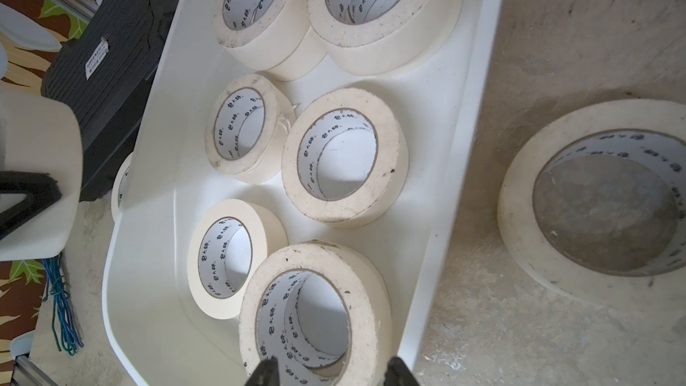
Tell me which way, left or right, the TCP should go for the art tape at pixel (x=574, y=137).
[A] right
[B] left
[A] right
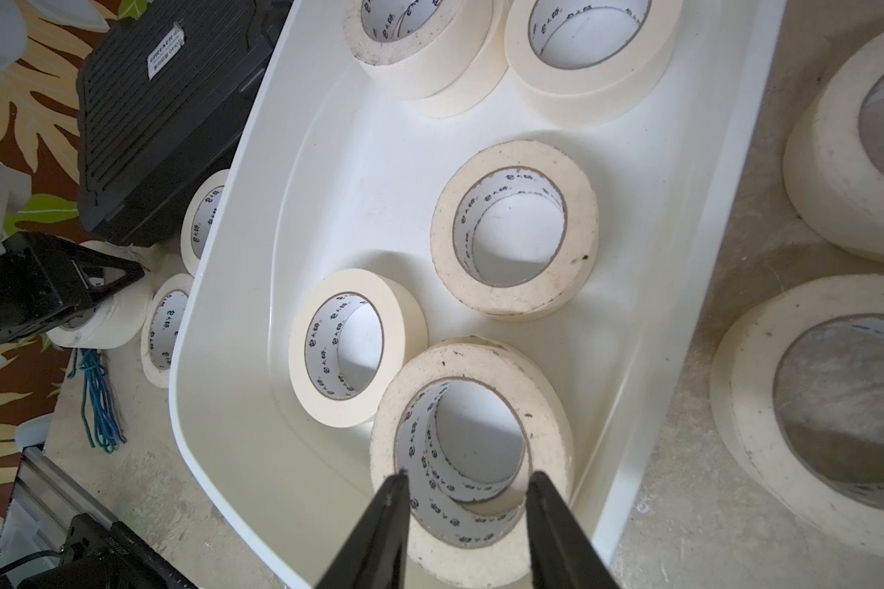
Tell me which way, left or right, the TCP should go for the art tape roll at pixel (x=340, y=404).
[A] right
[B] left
[B] left
